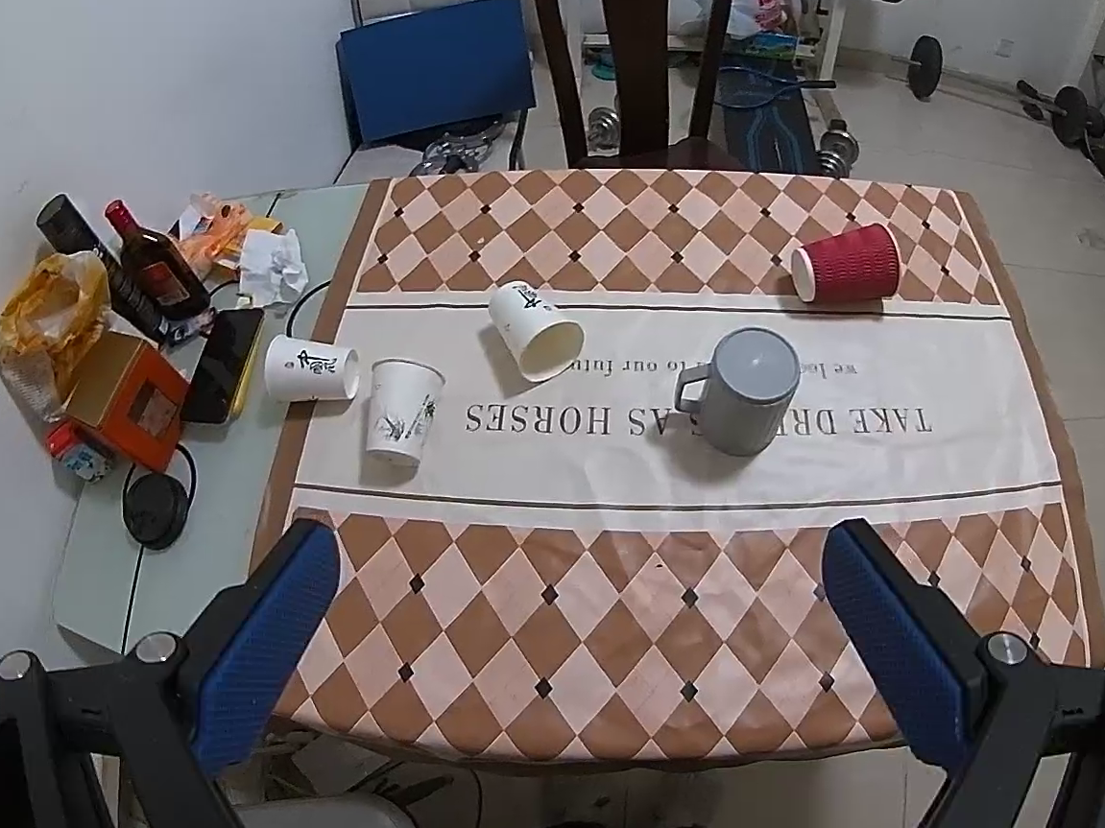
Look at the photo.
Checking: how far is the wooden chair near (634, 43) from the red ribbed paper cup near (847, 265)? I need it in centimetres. 77.1 cm.
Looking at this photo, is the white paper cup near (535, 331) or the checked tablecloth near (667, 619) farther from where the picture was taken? The white paper cup.
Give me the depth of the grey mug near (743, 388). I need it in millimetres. 470 mm.
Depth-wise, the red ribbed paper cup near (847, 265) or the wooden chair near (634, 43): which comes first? The red ribbed paper cup.
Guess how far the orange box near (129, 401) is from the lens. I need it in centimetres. 49.1 cm.
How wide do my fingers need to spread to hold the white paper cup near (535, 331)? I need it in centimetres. 6.2 cm.
